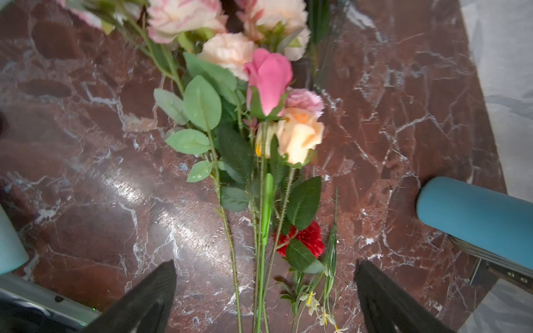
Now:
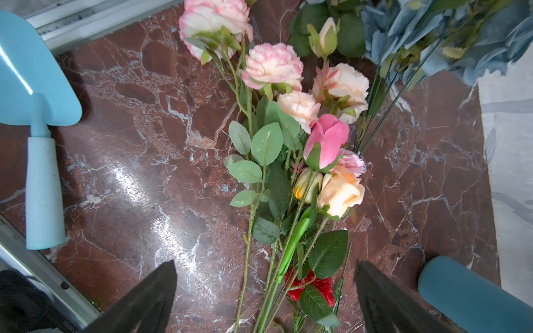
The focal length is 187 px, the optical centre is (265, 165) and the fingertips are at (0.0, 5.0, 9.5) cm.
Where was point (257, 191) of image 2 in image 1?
[211, 160]
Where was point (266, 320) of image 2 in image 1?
[263, 281]
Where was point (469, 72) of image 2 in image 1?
out of view
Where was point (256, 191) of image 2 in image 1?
[210, 160]
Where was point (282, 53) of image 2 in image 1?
out of view
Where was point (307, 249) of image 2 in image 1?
[282, 205]
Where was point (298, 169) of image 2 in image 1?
[254, 126]
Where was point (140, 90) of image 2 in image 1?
[48, 84]
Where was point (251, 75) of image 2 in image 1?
[156, 28]
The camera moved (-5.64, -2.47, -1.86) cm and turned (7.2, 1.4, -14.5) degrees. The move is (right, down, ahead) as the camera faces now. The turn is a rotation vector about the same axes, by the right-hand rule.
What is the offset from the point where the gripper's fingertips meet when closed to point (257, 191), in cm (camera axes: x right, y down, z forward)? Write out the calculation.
In image 1: (211, 160)
Lens distortion: small
Corrected for the turn = (211, 160) rotated by (-7.2, -1.4, 14.5) degrees = (206, 169)
Shift in x = 206 − 257 = -51 px
Pixels from centre = 206 − 265 = -59 px
Depth = (focal length × move right − pixels from centre × move ahead) ÷ shift = (187 × (-5.64) − (-59) × (-1.86)) ÷ (-51) = (-1054.68 − 109.74) ÷ (-51) = -1164.42 ÷ (-51) = 22.8 cm
Right of the camera ≈ -0.9 cm
Down from the camera ≈ 3.0 cm
Offset = (right, down, depth) − fingertips = (-0.9, 3.0, 22.8) − (0.0, 5.0, 9.5) = (-0.9, -2.0, 13.3) cm
Is that point where the fingertips would close? no
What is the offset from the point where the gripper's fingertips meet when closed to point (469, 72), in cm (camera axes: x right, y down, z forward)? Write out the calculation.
In image 1: out of view, so can't triangulate
Estimated depth ≈ 18.9 cm
Right of the camera ≈ 20.7 cm
Down from the camera ≈ -8.9 cm
Offset = (right, down, depth) − fingertips = (20.7, -8.9, 18.9) − (0.0, 5.0, 9.5) = (20.7, -13.9, 9.4) cm
Is that point where the fingertips would close? no
